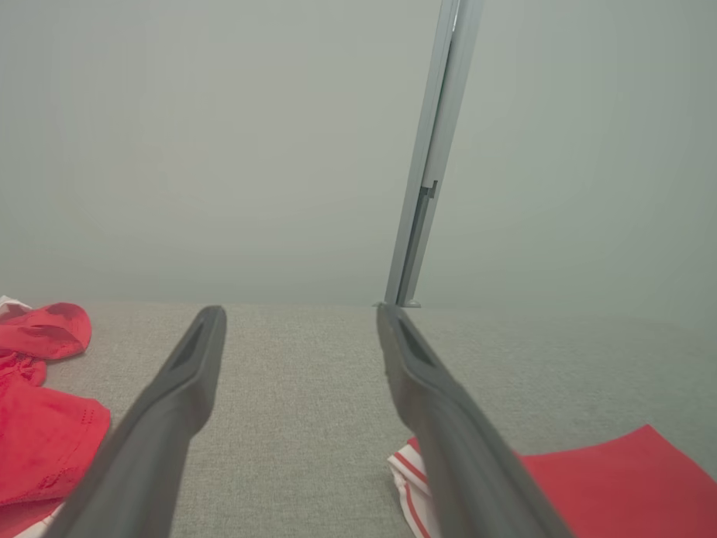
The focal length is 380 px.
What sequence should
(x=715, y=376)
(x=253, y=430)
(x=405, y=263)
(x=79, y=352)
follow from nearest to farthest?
(x=253, y=430)
(x=79, y=352)
(x=715, y=376)
(x=405, y=263)

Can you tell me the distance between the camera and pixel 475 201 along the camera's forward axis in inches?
31.75

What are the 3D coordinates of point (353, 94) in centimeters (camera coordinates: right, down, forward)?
(-1.1, -29.9, 66.8)

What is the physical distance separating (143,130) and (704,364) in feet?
2.771

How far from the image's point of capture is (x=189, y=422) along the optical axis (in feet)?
0.228

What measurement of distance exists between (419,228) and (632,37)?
515 millimetres

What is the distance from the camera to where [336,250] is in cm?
75.2

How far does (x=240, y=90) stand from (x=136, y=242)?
32.1 cm

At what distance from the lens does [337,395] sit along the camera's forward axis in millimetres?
310

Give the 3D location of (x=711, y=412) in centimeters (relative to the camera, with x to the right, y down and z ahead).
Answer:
(33.1, 13.5, 37.7)

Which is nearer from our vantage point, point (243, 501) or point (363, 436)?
point (243, 501)

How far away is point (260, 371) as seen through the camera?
326 millimetres

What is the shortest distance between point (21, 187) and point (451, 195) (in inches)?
30.56

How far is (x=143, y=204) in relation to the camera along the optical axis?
2.050 feet

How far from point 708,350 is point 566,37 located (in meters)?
0.568

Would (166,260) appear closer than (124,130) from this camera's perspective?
No

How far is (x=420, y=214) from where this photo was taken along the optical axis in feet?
2.599

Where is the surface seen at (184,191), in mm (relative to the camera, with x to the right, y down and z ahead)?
(-303, -136, 638)

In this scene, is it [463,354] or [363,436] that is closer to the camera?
[363,436]

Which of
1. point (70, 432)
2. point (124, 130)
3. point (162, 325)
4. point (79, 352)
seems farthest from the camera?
point (124, 130)

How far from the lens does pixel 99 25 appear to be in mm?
527

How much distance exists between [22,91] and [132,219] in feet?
0.815

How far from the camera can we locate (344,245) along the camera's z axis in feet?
2.470
